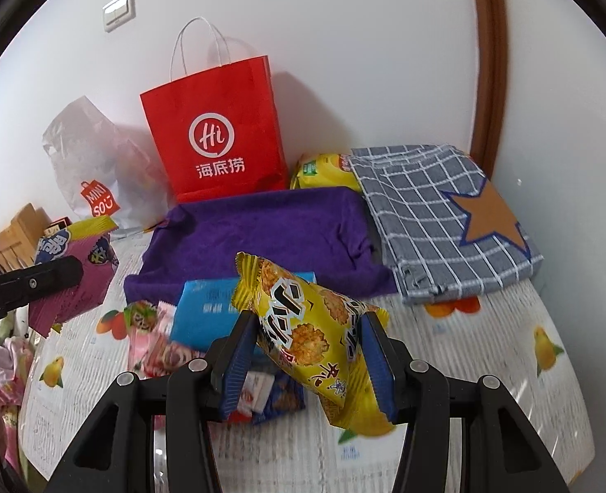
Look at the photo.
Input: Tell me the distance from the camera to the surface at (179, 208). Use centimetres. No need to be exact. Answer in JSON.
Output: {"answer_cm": 44}
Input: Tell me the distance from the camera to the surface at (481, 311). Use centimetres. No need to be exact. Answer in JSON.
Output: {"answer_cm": 26}
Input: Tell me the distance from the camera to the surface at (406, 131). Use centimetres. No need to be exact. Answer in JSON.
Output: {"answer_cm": 49}
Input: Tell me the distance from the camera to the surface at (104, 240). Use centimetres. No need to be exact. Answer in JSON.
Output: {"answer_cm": 14}
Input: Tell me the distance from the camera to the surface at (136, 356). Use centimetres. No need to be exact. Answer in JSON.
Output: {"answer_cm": 22}
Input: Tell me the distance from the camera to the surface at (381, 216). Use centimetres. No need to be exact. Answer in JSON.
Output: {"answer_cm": 33}
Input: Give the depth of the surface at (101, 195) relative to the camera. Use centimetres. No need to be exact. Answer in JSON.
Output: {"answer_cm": 39}
